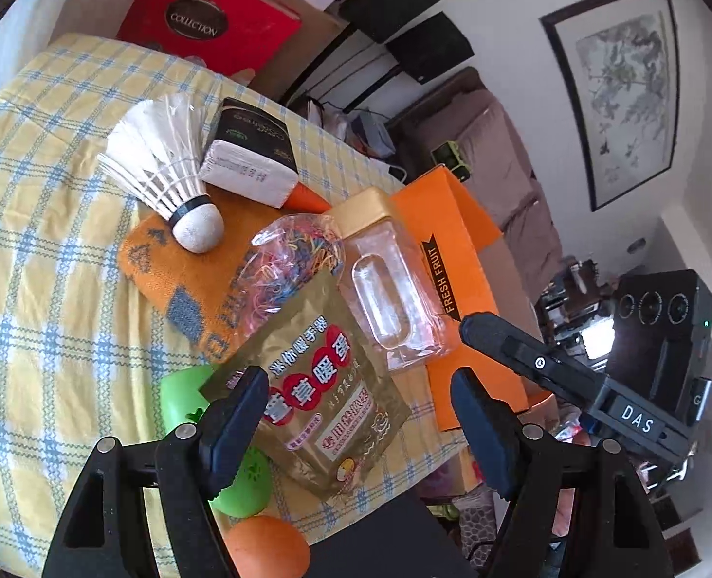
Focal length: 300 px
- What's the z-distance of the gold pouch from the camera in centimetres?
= 13.3
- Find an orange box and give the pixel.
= (459, 252)
